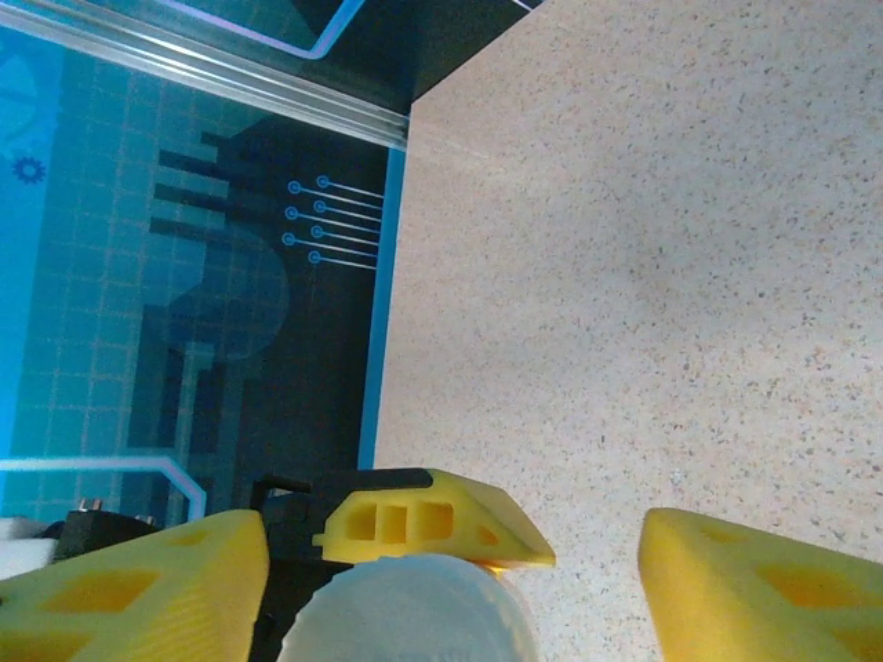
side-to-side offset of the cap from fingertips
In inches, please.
Close to 0.3 in left.
